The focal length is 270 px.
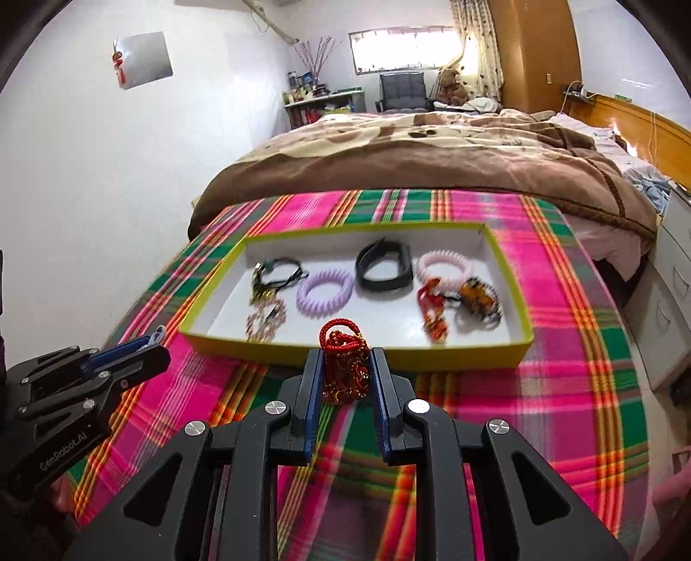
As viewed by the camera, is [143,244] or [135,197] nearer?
[135,197]

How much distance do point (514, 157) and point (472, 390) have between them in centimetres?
86.5

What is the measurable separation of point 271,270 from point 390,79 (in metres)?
2.767

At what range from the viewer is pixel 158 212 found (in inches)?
47.83

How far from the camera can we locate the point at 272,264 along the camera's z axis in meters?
0.293

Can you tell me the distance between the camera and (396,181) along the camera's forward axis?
0.659 meters

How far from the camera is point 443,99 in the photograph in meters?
1.946

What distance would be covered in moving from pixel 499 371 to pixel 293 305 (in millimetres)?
185

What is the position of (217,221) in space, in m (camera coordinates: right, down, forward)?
(-0.240, -0.131, 0.457)

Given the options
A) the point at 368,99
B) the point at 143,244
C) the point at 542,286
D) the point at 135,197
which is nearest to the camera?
the point at 542,286

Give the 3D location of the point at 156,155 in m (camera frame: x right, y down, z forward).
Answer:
(-1.079, -0.778, 1.104)

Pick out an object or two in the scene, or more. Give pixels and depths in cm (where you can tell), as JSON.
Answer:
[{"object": "brown blanket", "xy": [432, 160], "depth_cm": 67.4}, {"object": "red braided bracelet", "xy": [344, 367]}, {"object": "plaid cloth", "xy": [575, 345]}, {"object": "yellow-rimmed tray", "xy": [403, 323], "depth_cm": 20.8}, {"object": "black cord bracelet", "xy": [281, 272]}, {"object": "black wristband", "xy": [383, 266], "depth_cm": 26.5}]

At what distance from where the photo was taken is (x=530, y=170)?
584 millimetres

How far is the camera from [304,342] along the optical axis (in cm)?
21.2

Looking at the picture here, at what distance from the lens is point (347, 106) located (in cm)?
216.4

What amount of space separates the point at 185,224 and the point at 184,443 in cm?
171.6

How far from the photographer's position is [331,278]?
25.7 centimetres

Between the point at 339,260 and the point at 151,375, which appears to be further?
the point at 339,260
